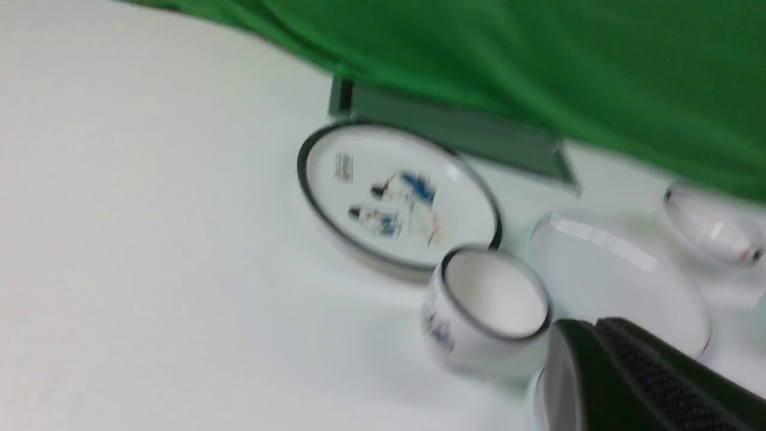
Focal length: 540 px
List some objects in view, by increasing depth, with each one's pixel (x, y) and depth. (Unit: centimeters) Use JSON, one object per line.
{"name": "white cup", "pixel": [485, 310], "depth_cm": 38.5}
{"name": "white plate with black rim", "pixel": [402, 199], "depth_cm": 45.7}
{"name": "dark green tray", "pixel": [492, 137], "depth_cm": 57.3}
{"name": "green cloth", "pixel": [678, 86], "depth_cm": 66.4}

